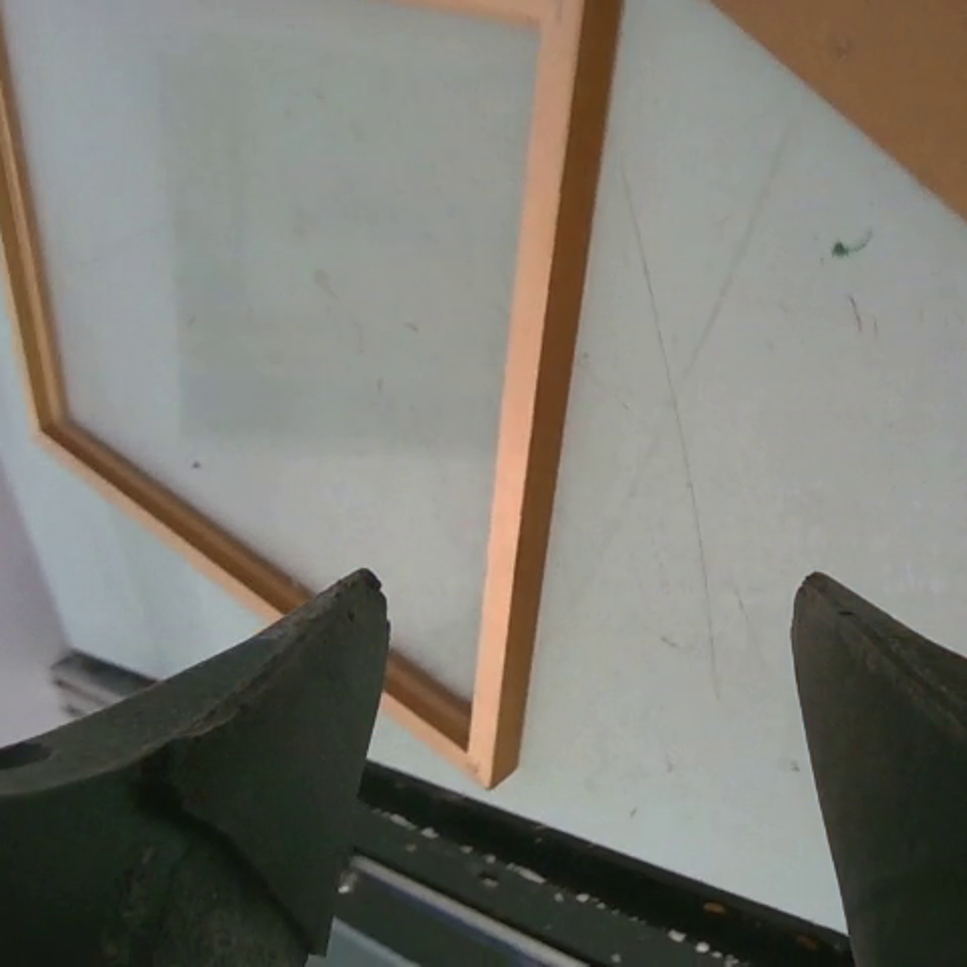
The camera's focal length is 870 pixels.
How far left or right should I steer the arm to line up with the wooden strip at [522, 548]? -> left 2.7 cm
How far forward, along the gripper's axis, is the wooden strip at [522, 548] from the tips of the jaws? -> 11.2 cm
